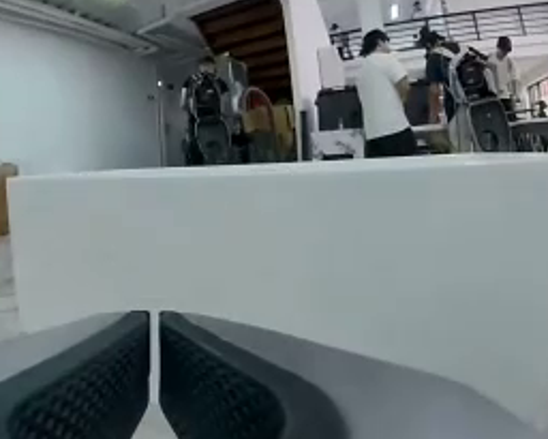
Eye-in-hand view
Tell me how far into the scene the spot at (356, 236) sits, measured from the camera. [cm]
50.7 centimeters
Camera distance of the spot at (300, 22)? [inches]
146.5 inches
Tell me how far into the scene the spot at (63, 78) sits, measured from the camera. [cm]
322.2 centimeters
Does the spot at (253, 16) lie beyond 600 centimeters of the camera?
No
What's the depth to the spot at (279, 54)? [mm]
4405 millimeters
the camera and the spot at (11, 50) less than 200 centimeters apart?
No
